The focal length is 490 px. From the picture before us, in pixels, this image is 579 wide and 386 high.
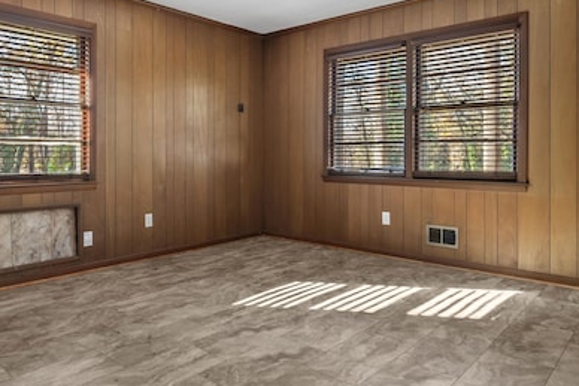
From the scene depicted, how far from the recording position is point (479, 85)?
423 cm

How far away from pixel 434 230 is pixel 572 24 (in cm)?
197

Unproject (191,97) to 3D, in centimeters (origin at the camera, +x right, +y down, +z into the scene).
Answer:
(-103, -100, 498)

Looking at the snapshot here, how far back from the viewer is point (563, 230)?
3891 millimetres

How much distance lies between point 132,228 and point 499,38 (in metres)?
3.63

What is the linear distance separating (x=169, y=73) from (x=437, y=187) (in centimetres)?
279

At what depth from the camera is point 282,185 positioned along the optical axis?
571cm

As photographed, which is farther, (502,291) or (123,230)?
(123,230)

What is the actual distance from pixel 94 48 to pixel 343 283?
2.89m

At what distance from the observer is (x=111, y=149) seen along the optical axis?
429 cm

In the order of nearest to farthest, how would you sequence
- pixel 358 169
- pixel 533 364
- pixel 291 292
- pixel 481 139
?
1. pixel 533 364
2. pixel 291 292
3. pixel 481 139
4. pixel 358 169

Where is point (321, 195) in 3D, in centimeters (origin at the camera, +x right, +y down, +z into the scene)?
(34, 2, 536)

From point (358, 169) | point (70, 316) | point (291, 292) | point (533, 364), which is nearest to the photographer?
point (533, 364)

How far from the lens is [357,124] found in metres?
5.04

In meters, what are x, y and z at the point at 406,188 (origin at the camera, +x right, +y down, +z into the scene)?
(1.10, -0.05, 4.71)

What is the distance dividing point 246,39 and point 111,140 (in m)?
2.17

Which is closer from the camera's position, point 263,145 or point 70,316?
point 70,316

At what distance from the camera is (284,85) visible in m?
5.60

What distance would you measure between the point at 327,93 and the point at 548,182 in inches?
90.1

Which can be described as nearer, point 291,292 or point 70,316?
point 70,316

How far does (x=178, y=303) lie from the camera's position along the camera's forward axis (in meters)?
3.30

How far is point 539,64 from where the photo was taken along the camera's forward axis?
12.8ft

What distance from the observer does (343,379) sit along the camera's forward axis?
2.27 metres
